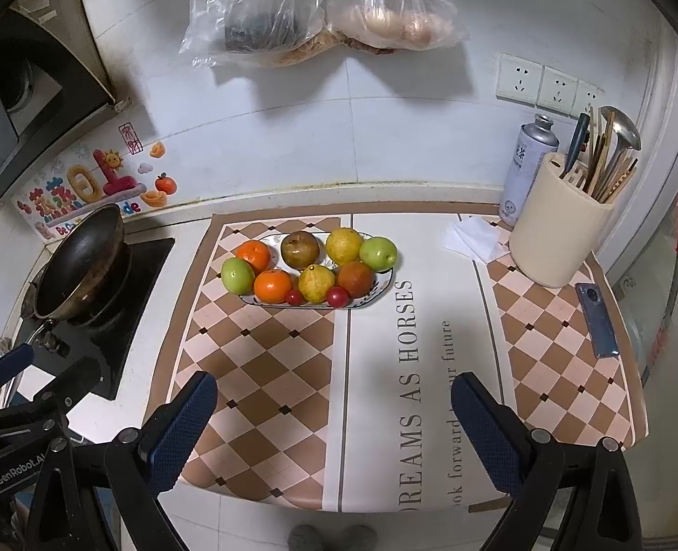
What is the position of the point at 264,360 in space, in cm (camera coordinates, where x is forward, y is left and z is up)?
(41.2, 11.2, -12.8)

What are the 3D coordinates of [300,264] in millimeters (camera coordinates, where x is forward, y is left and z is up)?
(471, 63, 19)

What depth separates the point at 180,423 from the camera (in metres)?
0.077

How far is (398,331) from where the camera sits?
421mm

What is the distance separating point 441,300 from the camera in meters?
0.445

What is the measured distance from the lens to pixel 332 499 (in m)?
0.281

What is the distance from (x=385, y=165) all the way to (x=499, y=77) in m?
0.296

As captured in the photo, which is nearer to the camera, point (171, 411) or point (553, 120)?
point (171, 411)

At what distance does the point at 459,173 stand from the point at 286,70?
0.393 meters

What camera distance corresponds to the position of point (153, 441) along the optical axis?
2.45 inches

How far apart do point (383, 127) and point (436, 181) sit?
0.168 meters

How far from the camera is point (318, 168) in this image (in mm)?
558

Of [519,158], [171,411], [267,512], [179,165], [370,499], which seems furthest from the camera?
[267,512]

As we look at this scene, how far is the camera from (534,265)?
0.424 metres

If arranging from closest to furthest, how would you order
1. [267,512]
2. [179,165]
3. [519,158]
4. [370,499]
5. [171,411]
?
[171,411], [370,499], [519,158], [179,165], [267,512]

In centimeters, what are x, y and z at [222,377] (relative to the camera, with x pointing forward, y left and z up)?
(40.0, 18.0, -15.6)

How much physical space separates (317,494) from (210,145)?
631mm

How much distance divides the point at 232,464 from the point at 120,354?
1.075 feet

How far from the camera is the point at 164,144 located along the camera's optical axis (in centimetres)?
48.7

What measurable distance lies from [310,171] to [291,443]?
19.48 inches

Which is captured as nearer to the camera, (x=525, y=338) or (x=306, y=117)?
(x=525, y=338)

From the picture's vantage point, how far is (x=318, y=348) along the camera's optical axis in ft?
1.371

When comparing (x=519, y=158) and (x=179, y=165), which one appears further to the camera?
(x=179, y=165)
